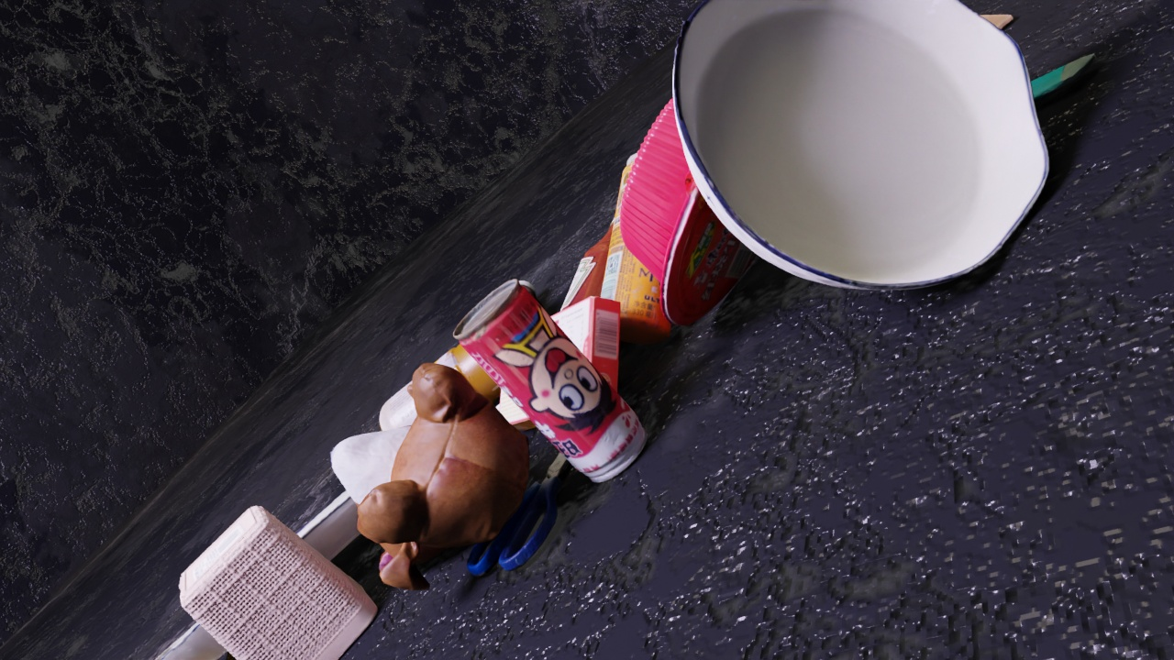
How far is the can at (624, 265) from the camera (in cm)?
66.3
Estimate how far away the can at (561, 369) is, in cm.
53.2
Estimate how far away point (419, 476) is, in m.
0.516
